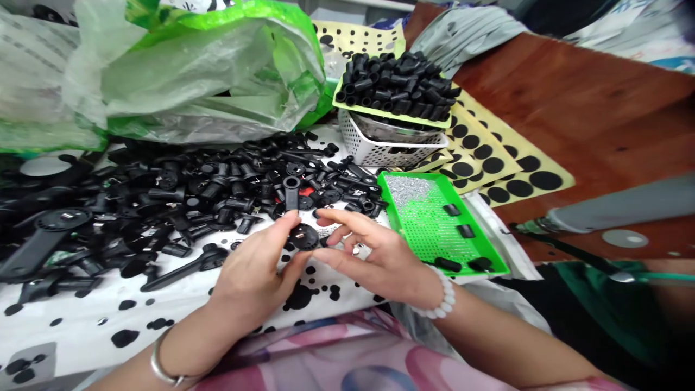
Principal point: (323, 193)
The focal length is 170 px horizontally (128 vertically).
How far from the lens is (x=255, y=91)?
310 mm

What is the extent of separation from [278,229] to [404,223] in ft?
0.814

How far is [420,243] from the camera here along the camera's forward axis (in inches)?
11.23

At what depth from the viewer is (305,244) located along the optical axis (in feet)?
0.612

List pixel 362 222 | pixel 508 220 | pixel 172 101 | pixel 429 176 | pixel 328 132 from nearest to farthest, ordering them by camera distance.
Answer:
pixel 362 222 < pixel 172 101 < pixel 508 220 < pixel 429 176 < pixel 328 132

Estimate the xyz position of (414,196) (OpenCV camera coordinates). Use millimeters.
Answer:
(186, 7, 344)

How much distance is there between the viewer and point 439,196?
0.360 meters

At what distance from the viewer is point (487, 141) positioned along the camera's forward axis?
0.299 m

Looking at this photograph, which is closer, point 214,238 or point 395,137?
point 214,238

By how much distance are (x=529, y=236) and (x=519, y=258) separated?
0.053 m

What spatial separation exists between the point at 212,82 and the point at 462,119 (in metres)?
0.437

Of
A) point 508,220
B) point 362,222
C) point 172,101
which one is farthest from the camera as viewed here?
point 508,220

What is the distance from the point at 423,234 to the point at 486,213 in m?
0.141

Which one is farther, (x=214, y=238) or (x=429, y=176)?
(x=429, y=176)

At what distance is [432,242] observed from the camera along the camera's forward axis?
0.290 meters

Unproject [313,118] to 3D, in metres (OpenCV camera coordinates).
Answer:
(-0.023, -0.240, 0.400)

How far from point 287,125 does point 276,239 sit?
0.309 metres

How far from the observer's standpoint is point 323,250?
6.08 inches

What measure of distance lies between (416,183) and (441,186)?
2.29 inches

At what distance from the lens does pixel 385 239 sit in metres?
0.146

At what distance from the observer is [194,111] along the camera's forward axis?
247 mm

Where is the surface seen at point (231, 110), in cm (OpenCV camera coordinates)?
(-17.3, -21.0, 31.9)
